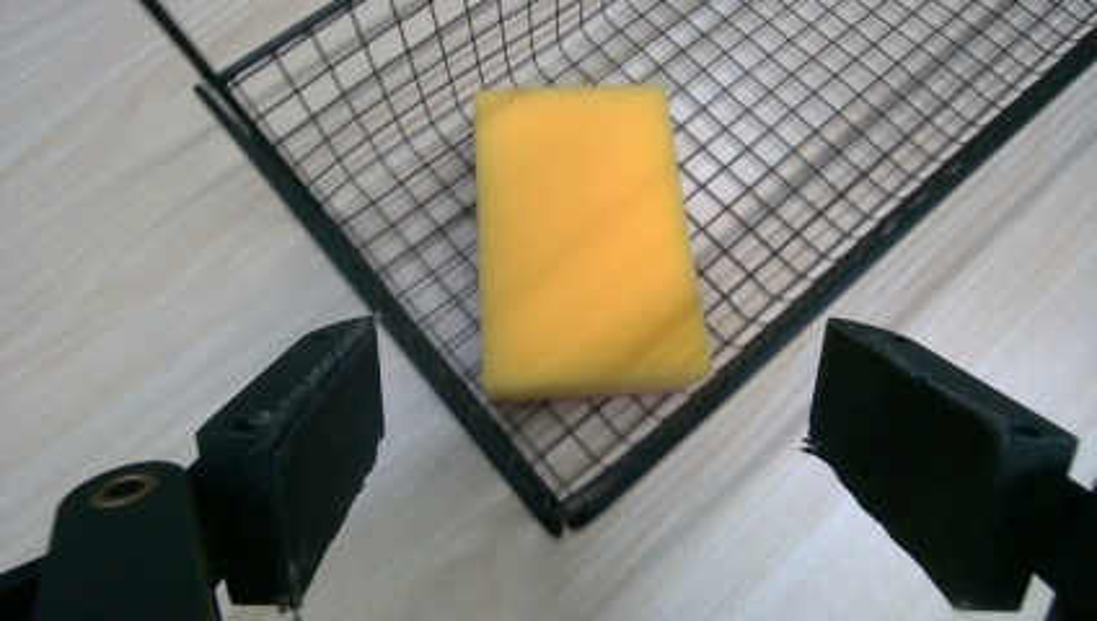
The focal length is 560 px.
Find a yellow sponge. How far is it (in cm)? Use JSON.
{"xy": [588, 239], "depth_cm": 17.6}
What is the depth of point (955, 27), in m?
0.242
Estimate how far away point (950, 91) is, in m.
0.234
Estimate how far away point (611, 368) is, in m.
0.164
